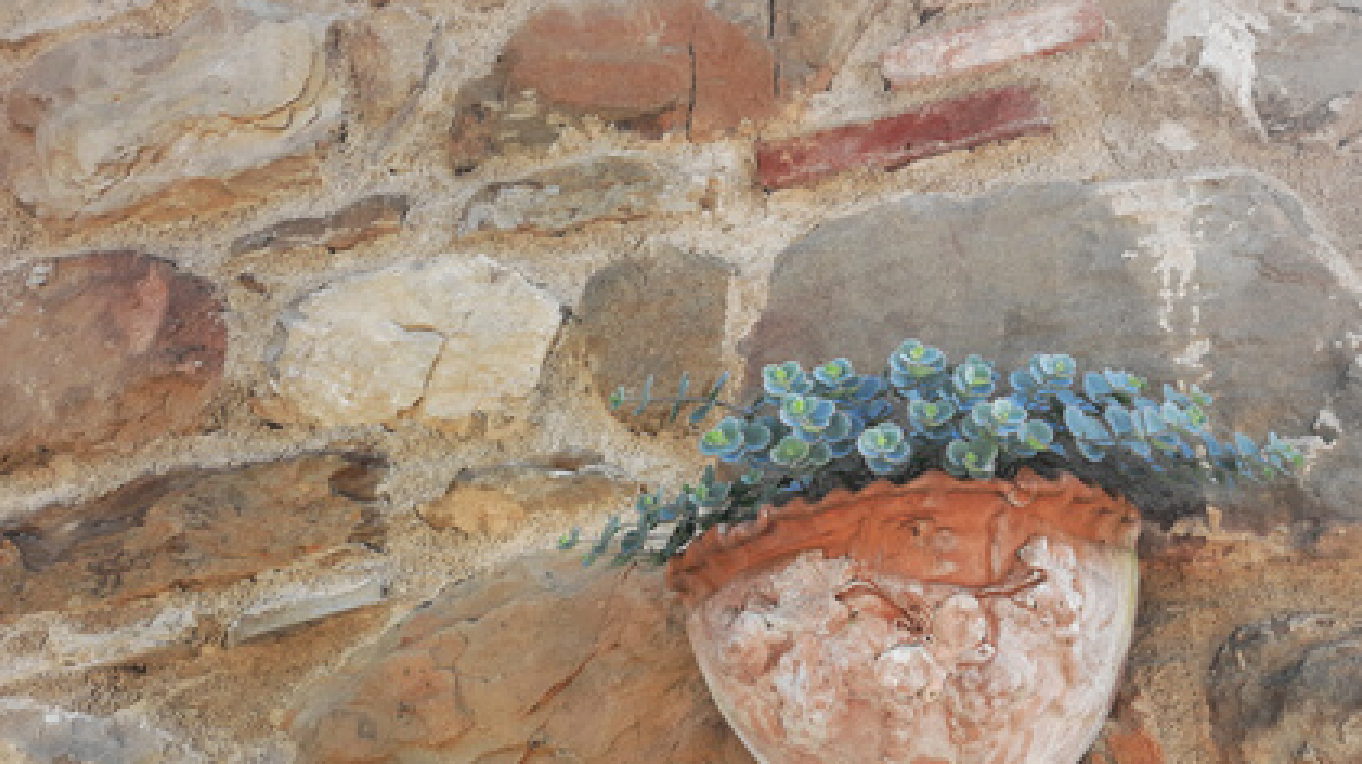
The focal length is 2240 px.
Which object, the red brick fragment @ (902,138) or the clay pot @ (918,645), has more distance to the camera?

the red brick fragment

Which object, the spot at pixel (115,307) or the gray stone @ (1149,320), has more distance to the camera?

the spot at pixel (115,307)

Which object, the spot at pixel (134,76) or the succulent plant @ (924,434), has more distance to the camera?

the spot at pixel (134,76)

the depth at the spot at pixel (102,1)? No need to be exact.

Its depth is about 158 cm.

